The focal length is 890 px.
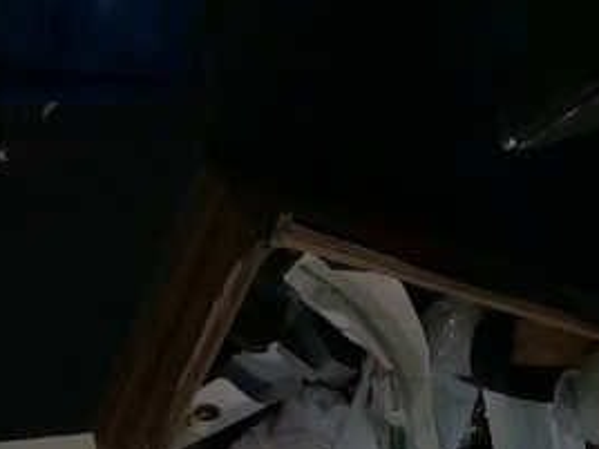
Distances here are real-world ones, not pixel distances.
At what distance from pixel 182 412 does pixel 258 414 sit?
129 mm

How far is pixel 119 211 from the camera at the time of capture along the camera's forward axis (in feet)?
2.227

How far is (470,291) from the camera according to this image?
637 millimetres

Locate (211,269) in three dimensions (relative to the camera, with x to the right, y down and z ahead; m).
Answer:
(-0.060, 0.031, 0.602)

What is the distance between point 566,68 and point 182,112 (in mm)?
581

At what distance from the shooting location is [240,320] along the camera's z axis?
661 millimetres

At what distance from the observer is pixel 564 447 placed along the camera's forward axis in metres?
0.744

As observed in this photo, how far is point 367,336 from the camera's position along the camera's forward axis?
67.9cm

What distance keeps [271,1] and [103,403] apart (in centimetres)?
35.4

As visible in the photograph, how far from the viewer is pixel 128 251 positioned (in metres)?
0.696

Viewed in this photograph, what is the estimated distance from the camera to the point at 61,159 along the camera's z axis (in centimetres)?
64.7

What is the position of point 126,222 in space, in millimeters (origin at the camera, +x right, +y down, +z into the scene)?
(-135, -1, 685)

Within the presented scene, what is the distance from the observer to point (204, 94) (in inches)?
26.10

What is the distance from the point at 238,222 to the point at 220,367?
0.453 feet

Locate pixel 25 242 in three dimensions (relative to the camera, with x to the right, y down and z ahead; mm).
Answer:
(-210, 14, 664)

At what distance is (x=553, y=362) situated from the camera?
69.1cm

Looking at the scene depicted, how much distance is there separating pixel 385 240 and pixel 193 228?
5.51 inches

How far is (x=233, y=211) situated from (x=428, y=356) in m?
0.190
